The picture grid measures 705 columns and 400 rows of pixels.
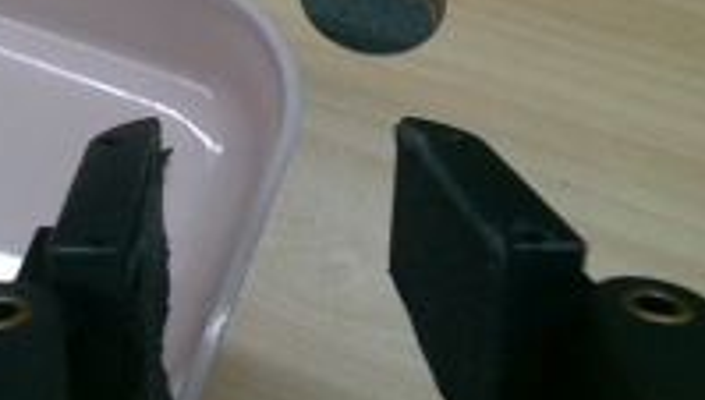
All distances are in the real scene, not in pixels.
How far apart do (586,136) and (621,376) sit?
19.6cm

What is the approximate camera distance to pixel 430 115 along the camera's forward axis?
24.7 centimetres

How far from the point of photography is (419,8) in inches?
10.46

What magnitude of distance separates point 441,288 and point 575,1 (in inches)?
8.11

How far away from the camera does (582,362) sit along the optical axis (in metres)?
0.077

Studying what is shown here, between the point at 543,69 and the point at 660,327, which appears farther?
the point at 543,69

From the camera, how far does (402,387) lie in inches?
8.51

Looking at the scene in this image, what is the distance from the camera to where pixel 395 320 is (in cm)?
22.2

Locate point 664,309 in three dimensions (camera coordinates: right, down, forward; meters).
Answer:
(0.028, 0.010, 0.077)

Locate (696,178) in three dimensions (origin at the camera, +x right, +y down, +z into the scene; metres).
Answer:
(0.102, -0.007, 0.255)

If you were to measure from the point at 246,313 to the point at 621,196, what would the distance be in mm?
118

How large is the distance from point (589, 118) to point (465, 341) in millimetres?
185

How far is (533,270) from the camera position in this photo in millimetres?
78

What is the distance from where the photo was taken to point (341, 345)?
21.7cm

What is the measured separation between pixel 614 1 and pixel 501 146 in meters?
0.072

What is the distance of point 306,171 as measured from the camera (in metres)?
0.232

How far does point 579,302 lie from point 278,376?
14.3 cm

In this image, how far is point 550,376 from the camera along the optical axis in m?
0.083

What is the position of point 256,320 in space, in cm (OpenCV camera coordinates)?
(-2.7, 3.3, 21.4)
